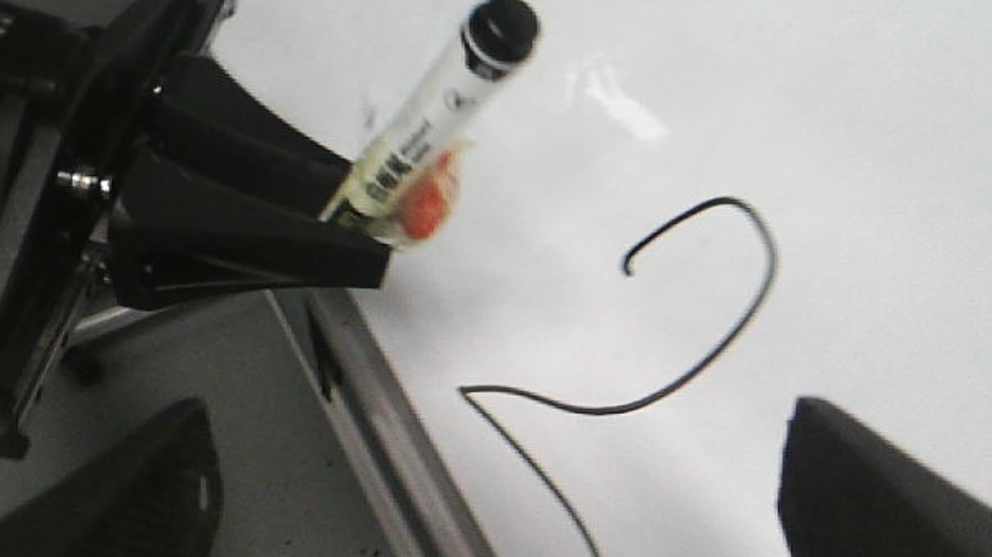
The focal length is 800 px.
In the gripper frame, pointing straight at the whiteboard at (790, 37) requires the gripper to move up.
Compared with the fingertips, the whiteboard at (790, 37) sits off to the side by 9 cm to the right.
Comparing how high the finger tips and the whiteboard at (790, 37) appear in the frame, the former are lower.
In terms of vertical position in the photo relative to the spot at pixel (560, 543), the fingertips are further up.
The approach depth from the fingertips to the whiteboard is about 17 cm.
